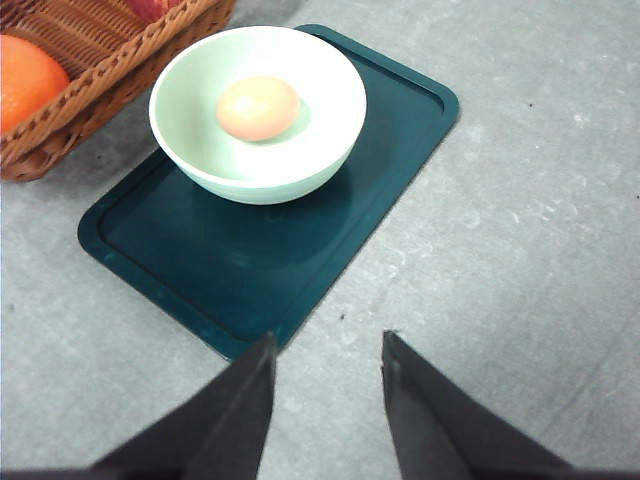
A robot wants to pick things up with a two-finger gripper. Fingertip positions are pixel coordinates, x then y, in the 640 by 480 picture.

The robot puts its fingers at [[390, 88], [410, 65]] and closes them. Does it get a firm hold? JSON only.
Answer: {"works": true}

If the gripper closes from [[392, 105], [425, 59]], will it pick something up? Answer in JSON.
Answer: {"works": true}

